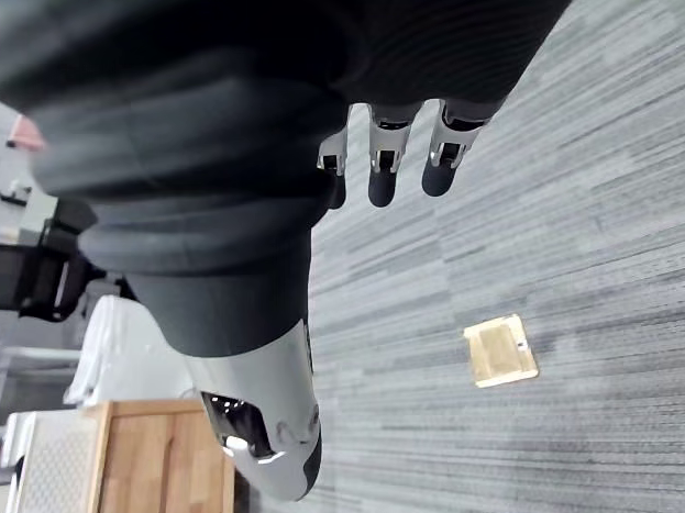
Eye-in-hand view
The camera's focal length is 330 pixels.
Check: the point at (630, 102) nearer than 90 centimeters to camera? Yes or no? yes
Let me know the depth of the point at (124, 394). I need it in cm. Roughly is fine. Its depth is about 130 centimeters.
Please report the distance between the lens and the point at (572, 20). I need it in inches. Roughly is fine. 28 inches from the camera.
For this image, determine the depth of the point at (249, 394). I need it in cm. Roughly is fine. Close to 7 centimeters.
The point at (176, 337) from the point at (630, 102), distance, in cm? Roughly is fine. My estimate is 80 centimeters.
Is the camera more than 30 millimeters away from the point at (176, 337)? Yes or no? yes
